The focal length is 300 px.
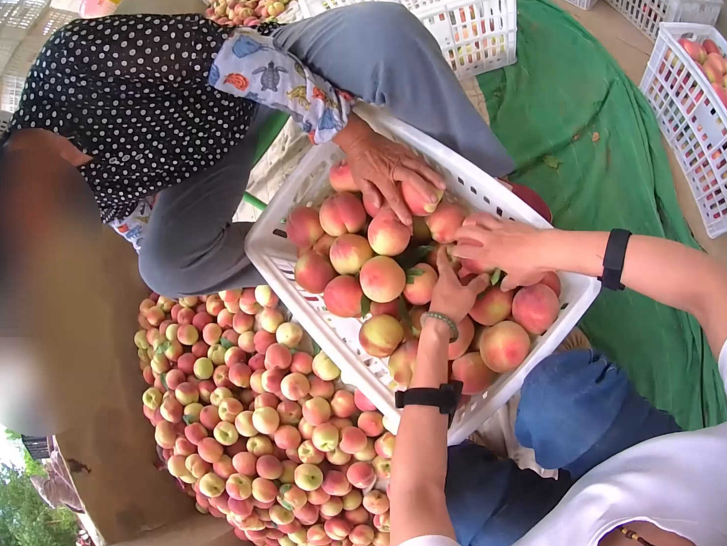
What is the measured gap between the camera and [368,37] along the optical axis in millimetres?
274

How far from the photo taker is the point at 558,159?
608 millimetres

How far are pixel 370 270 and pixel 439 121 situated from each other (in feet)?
0.84

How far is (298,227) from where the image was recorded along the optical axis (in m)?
0.55

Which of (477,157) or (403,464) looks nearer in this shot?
(403,464)

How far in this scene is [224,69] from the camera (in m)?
0.30

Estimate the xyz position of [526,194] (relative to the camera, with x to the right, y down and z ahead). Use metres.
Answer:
(0.380, -0.183, 0.617)

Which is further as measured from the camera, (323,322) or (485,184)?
(323,322)

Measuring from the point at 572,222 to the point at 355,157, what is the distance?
527 mm

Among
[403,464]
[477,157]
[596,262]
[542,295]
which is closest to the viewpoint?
[596,262]

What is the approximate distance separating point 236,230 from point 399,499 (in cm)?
51.2

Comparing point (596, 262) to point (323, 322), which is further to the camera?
point (323, 322)

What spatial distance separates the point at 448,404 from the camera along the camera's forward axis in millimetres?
321

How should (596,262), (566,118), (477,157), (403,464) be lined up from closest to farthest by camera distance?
(596,262) < (403,464) < (477,157) < (566,118)

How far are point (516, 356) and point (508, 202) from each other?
8.60 inches

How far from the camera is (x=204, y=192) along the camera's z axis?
472 millimetres

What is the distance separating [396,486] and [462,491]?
10.7 cm

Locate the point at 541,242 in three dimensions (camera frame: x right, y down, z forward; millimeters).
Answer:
(200, -34, 299)

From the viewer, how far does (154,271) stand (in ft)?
1.25

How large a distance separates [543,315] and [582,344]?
295mm

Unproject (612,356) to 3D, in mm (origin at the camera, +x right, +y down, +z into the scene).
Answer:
(598, 204, 526)

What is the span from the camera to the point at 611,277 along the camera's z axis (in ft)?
0.77

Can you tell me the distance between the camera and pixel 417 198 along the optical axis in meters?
0.45
